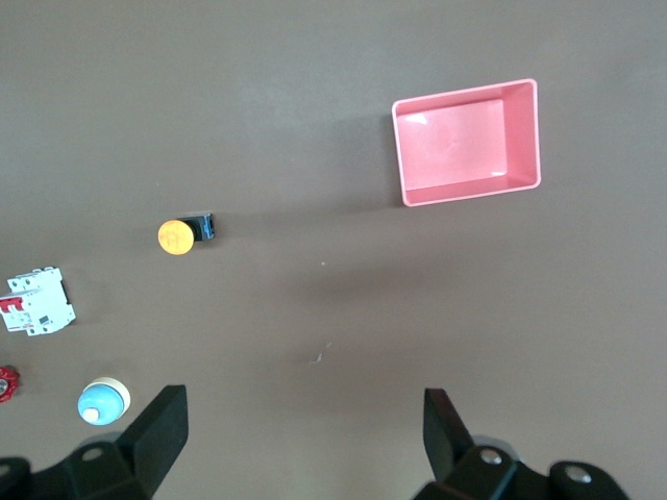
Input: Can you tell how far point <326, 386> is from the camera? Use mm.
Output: About 568 millimetres.
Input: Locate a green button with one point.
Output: I can't see the green button here.
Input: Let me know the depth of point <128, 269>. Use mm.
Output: Around 533 millimetres.
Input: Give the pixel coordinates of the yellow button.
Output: <178, 235>
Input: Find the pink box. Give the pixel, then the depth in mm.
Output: <471, 192>, 441 millimetres
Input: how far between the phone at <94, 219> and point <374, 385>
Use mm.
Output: I don't see a phone.
